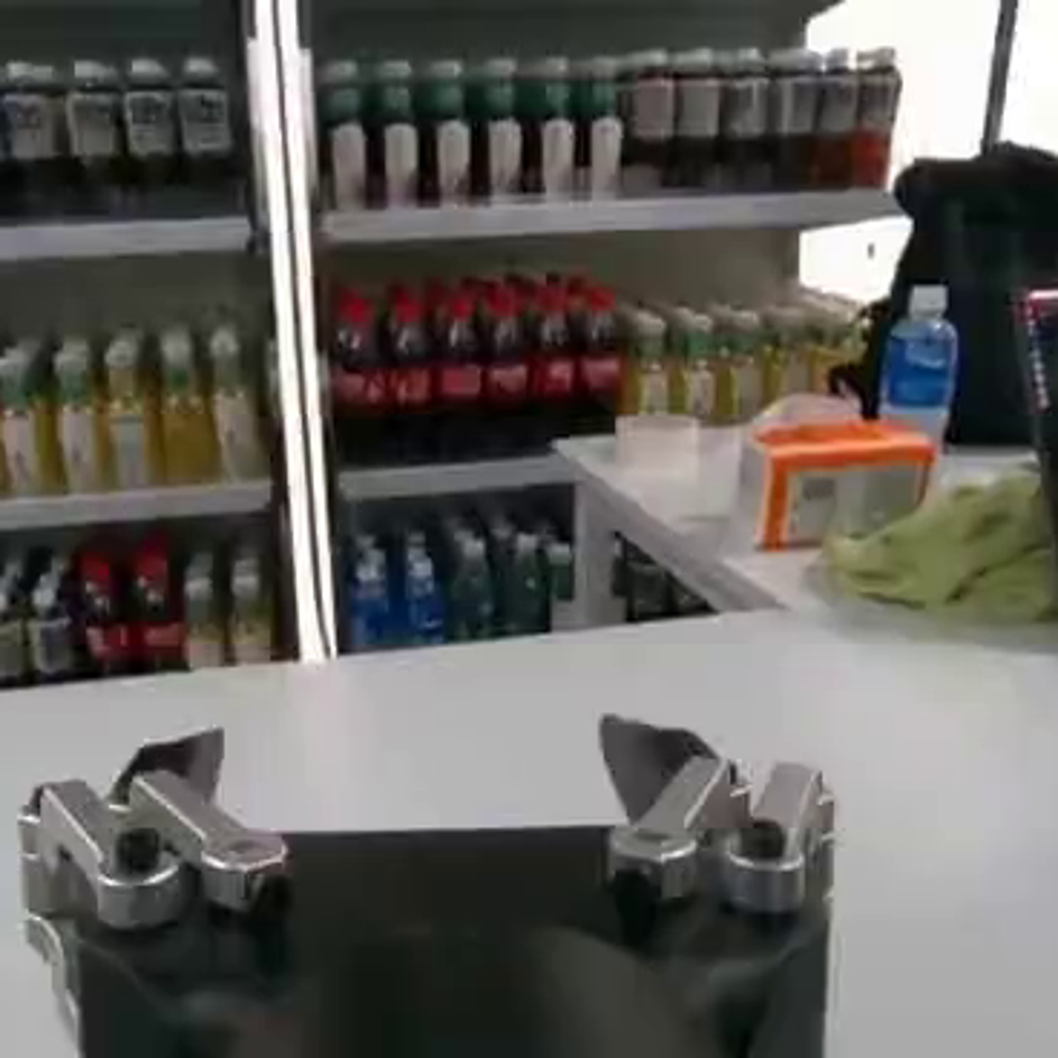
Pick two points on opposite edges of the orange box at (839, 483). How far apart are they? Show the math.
True size ≈ 15.5 cm
Edge pixels: (739, 488), (925, 479)
Apparent size = √((925 - 739)² + (488 - 479)²) = 186 px
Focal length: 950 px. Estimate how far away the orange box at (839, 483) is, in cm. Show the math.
Distance from the camera = focal length · true size / apparent size = 950 · 15.5 / 186 = 79.2 cm
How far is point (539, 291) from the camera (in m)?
1.45
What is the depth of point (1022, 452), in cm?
112.7
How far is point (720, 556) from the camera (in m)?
0.83
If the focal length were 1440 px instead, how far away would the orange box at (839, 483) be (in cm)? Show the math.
Distance from the camera = focal length · true size / apparent size = 1440 · 15.5 / 186 = 120.0 cm
